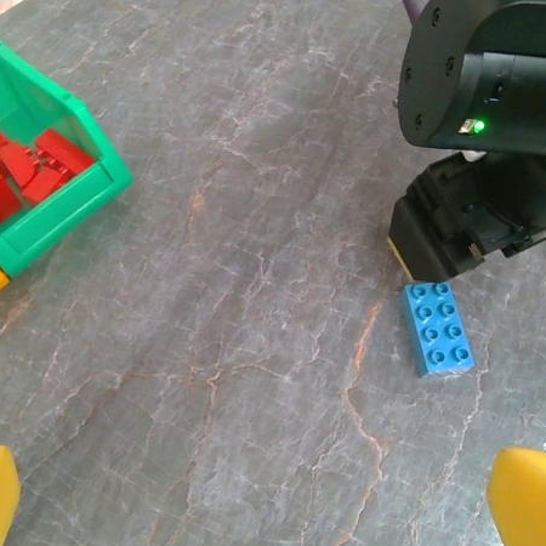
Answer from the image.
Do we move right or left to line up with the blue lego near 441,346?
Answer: right
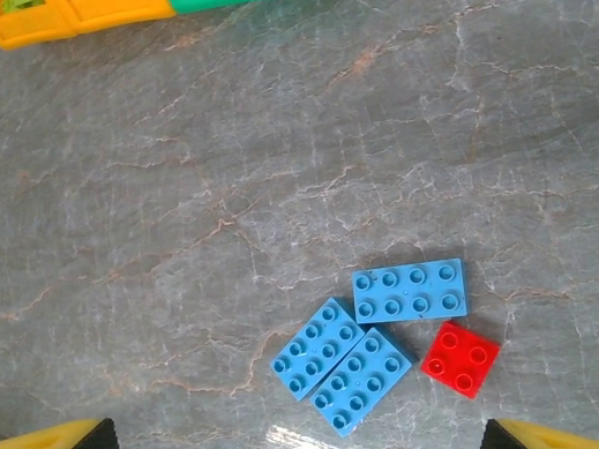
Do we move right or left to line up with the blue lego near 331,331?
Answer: right
